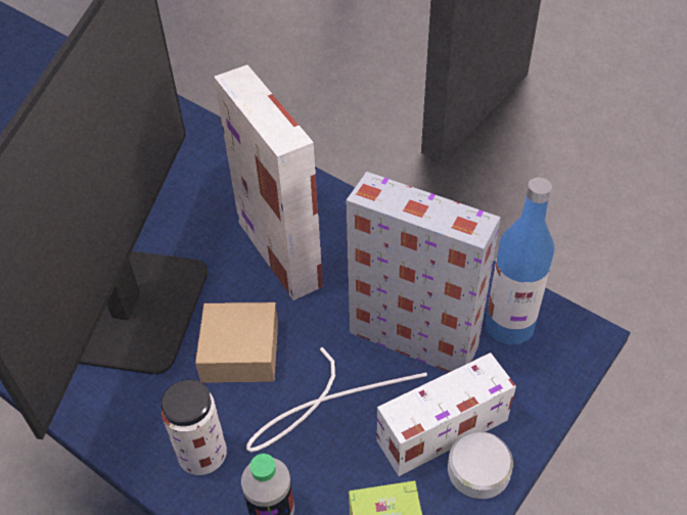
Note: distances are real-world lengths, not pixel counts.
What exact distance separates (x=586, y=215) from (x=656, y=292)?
0.351 m

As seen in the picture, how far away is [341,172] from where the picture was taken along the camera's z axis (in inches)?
109.81

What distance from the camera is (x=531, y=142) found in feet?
9.407

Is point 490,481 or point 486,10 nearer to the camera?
point 490,481

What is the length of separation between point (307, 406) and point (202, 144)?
0.601 m

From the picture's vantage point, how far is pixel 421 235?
3.422ft

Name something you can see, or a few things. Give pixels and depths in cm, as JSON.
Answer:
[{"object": "box", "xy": [418, 271], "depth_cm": 109.7}, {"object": "monitor", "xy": [75, 219], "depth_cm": 106.1}]

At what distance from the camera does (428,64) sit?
8.382 ft

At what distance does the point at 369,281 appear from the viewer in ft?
3.822

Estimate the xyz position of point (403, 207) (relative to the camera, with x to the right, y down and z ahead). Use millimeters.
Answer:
(75, -62, 1052)

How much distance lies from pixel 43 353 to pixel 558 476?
1.437 metres

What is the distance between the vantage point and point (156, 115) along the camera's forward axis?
1280mm

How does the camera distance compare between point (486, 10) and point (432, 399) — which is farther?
point (486, 10)

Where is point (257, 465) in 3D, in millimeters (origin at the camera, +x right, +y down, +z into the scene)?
(-103, 250, 1011)

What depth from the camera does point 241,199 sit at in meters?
1.356

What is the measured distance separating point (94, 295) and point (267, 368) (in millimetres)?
257

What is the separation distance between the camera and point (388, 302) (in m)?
1.179

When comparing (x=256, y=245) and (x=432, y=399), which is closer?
(x=432, y=399)
